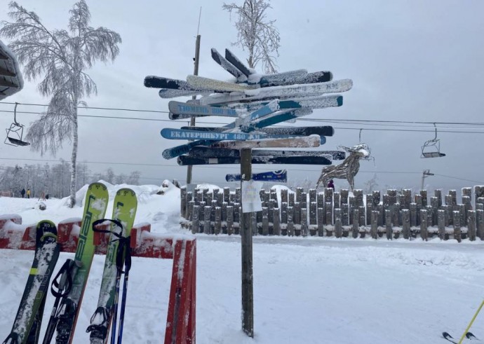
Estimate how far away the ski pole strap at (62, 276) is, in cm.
236.5
